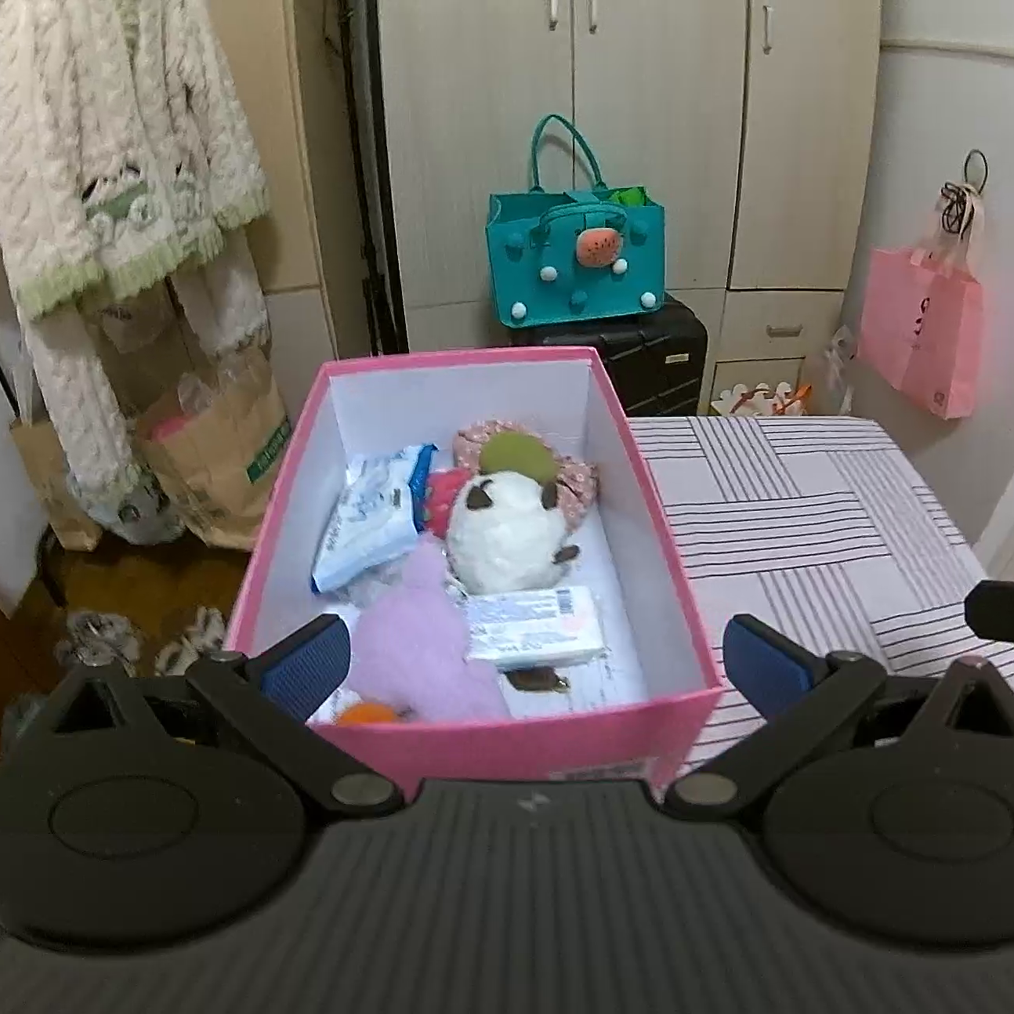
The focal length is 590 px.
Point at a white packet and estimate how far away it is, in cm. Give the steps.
Position in the image: (531, 626)
Endpoints: (531, 591), (538, 667)
Size in the image = √((538 - 531)² + (667 - 591)²) = 76 px
Actual size ≈ 4.3 cm
Distance from the camera = focal length · actual size / size in the image = 590 · 4.3 / 76 = 33.4 cm
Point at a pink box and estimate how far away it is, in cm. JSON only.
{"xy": [649, 502], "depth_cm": 29.8}
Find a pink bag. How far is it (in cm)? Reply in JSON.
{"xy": [920, 329], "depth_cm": 88.5}
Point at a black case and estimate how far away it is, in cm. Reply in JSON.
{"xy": [642, 361], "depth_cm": 97.9}
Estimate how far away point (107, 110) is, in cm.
51.2
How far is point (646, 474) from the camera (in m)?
0.302
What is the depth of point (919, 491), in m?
0.450
